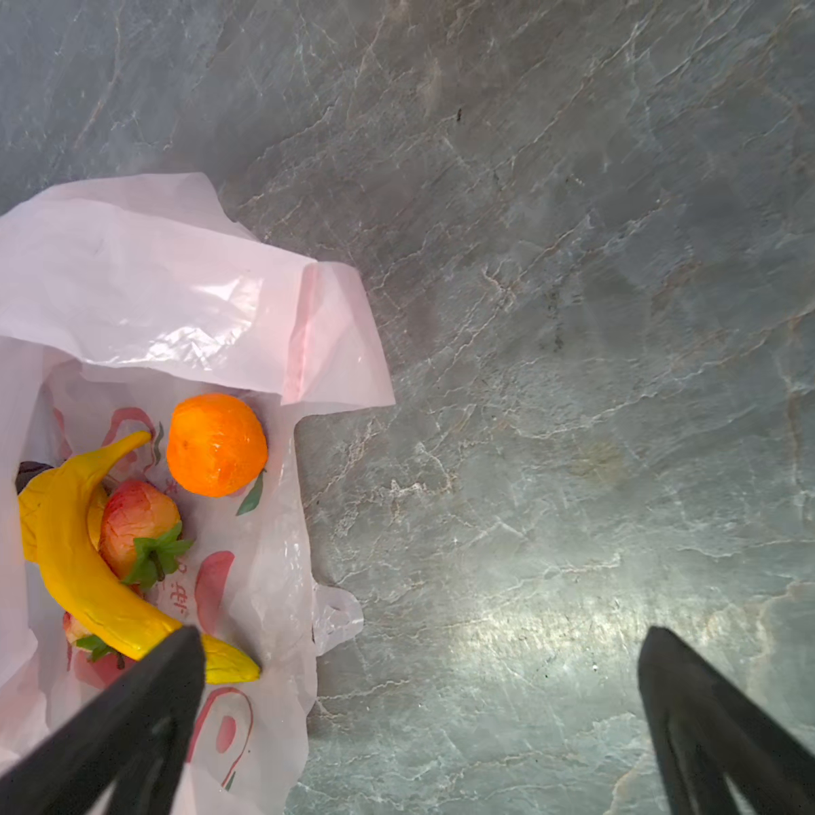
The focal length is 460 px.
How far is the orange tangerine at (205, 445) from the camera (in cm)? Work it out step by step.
True size ≈ 5.7 cm
Edge pixels: (167, 445), (267, 445)
Apparent size = 267 − 167 = 100 px
Depth = focal length × true size / apparent size = 460 × 5.7 / 100 = 26.2 cm
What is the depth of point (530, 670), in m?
0.21
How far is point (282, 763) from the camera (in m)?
0.28
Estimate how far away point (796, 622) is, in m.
0.17
